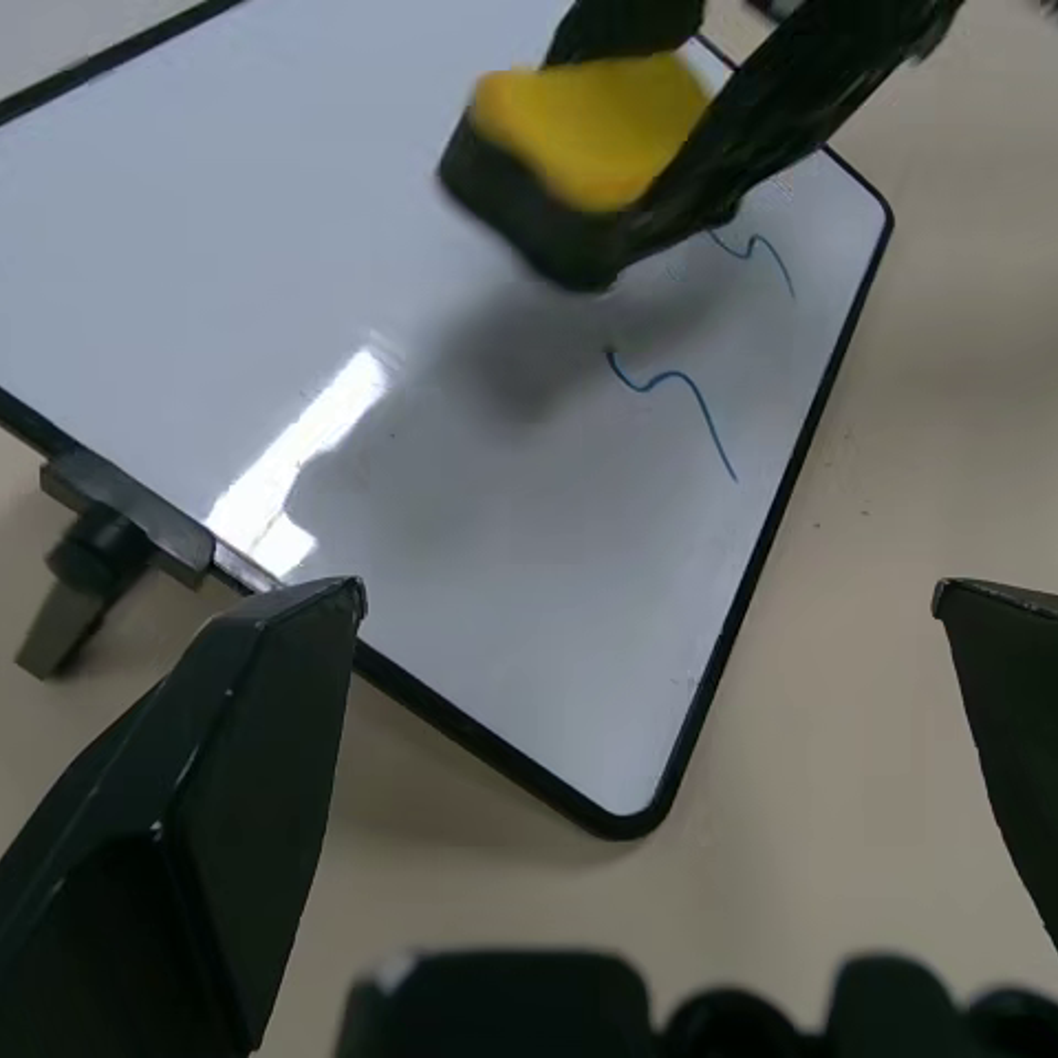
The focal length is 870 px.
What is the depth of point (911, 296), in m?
0.305
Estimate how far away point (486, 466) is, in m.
0.196
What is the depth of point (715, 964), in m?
0.166
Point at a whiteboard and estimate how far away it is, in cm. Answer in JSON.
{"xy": [208, 258], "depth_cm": 18.0}
